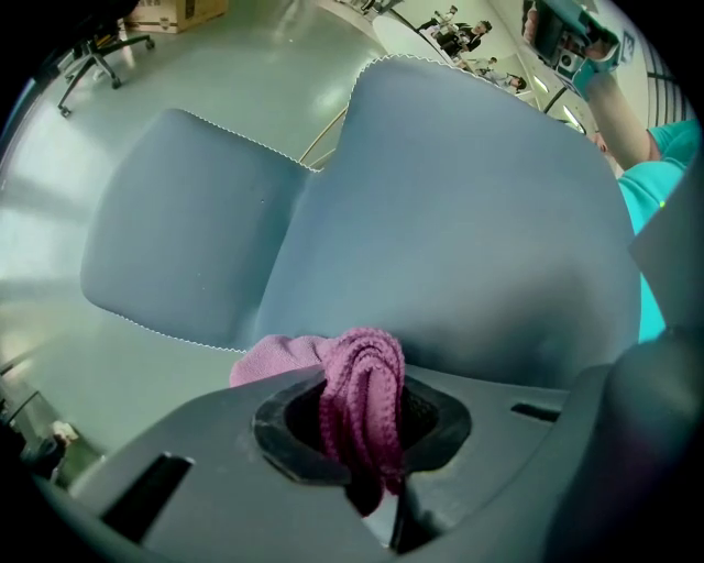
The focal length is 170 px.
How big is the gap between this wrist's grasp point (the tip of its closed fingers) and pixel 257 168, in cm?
33.6

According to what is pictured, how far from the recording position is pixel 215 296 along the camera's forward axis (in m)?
0.221

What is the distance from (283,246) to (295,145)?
768mm

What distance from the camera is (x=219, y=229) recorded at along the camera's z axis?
0.218 meters

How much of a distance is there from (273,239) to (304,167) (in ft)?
0.516

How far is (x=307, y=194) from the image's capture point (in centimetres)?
26.8

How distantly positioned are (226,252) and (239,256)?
0.023m

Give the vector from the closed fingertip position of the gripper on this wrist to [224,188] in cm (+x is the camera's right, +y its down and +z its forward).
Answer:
(-22.4, -20.7, 10.3)

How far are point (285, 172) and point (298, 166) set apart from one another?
0.100 feet

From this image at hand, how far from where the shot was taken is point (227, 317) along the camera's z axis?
0.763 ft

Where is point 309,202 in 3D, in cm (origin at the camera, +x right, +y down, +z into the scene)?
(-7.4, -12.7, 25.0)

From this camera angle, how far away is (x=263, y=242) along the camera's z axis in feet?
0.845

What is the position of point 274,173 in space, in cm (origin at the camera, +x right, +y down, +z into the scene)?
(-14.7, -19.7, 25.4)

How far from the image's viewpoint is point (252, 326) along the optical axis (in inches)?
10.06

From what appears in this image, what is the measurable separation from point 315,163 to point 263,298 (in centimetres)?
78.7

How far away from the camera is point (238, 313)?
0.242 metres

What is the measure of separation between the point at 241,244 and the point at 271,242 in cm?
4.9

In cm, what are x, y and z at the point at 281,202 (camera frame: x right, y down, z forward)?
(-13.2, -14.0, 26.7)

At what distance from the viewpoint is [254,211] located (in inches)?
9.63

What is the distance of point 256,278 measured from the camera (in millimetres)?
257
